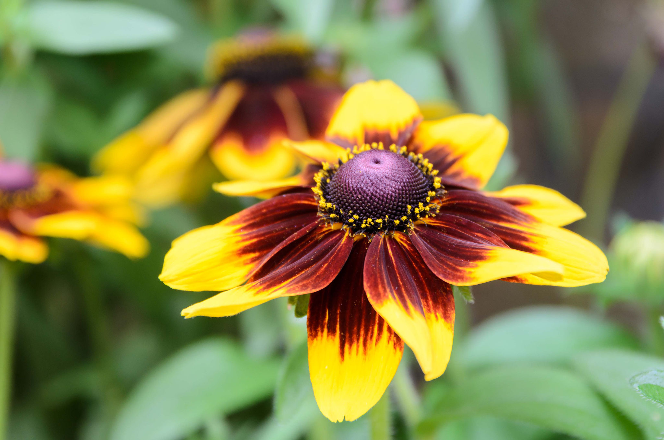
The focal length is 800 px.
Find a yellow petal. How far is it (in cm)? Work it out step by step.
Pixel: (349, 347)
Endpoints: (352, 419), (356, 246)
Apparent size = √((356 - 352)² + (419 - 246)²) = 173 px
Physical size ≈ 2.8 cm
Depth = focal length · physical size / apparent size = 800 · 2.8 / 173 = 12.9 cm
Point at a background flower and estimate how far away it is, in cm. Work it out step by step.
Pixel: (228, 119)
Endpoints: (103, 171), (318, 69)
Apparent size = √((318 - 103)² + (171 - 69)²) = 238 px
Physical size ≈ 6.5 cm
Depth = focal length · physical size / apparent size = 800 · 6.5 / 238 = 21.8 cm
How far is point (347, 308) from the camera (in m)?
0.132
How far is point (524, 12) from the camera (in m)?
0.295
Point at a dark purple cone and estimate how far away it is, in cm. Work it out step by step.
Pixel: (377, 185)
Endpoints: (326, 188), (429, 183)
Apparent size = √((429 - 326)² + (188 - 183)²) = 103 px
Physical size ≈ 1.8 cm
Depth = focal length · physical size / apparent size = 800 · 1.8 / 103 = 14.0 cm
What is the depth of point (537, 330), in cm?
21.1
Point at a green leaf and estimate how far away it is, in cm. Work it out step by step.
Pixel: (538, 337)
Endpoints: (460, 344), (626, 332)
Apparent size = √((626 - 460)² + (344 - 332)²) = 166 px
Physical size ≈ 4.3 cm
Depth = focal length · physical size / apparent size = 800 · 4.3 / 166 = 20.7 cm
